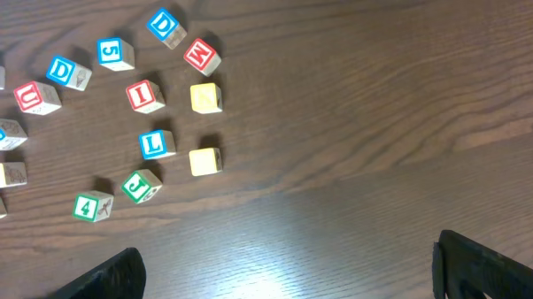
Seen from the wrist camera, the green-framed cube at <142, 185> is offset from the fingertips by 0.170m left.
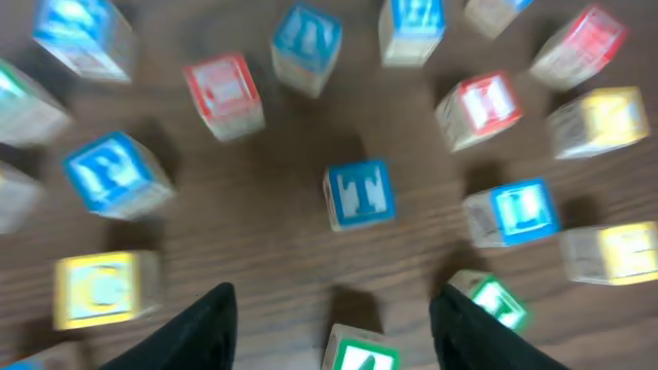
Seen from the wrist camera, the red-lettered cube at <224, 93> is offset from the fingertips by 0.054m left.
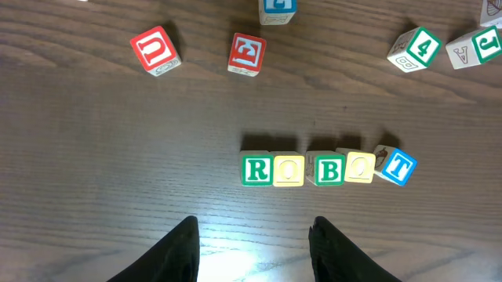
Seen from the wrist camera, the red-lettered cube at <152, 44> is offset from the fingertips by 0.086m left.
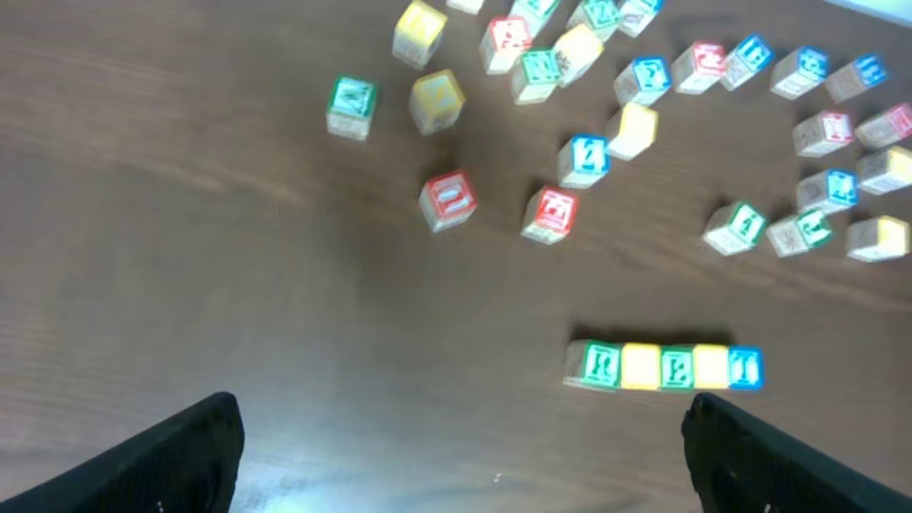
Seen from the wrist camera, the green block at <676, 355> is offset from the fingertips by 0.164m right.
